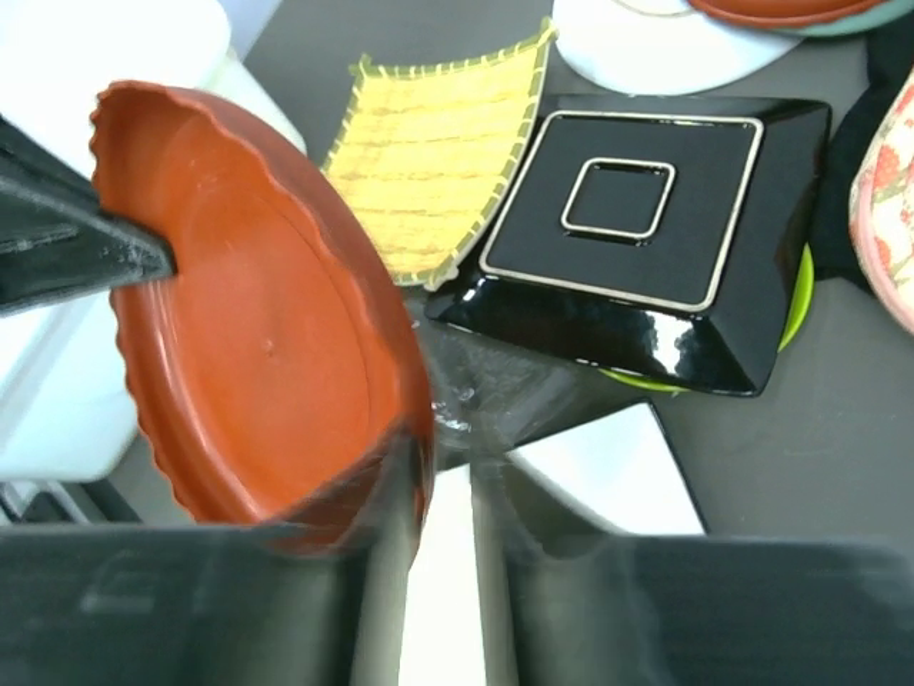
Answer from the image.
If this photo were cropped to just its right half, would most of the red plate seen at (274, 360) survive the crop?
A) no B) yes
A) no
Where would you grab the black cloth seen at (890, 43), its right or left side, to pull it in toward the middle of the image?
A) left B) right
A) left
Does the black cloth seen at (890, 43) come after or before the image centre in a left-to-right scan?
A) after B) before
A) after
